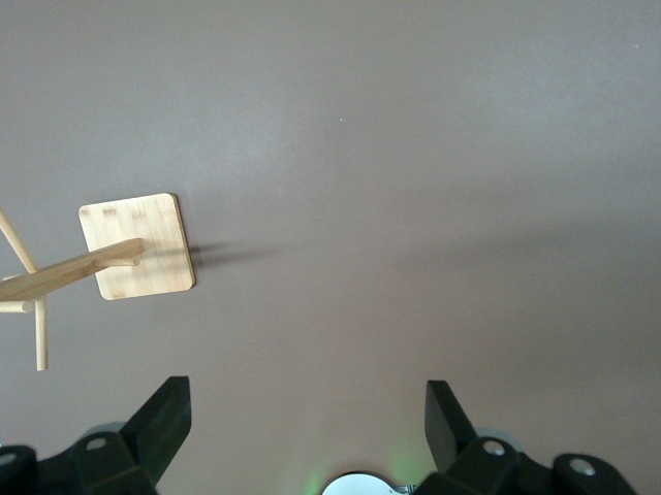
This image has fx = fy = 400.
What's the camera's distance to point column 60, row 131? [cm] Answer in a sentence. In camera coordinates, point column 60, row 131 has a depth of 61.9 centimeters.
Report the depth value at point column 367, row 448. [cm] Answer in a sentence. The estimated depth of point column 367, row 448 from the camera is 71.9 centimeters.
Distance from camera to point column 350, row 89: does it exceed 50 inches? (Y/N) N.
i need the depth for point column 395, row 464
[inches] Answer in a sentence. In camera coordinates, point column 395, row 464 has a depth of 28.5 inches.
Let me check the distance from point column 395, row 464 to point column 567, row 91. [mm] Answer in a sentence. As the crow flies, point column 395, row 464 to point column 567, row 91 is 679 millimeters.
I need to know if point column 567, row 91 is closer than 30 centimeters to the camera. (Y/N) N.
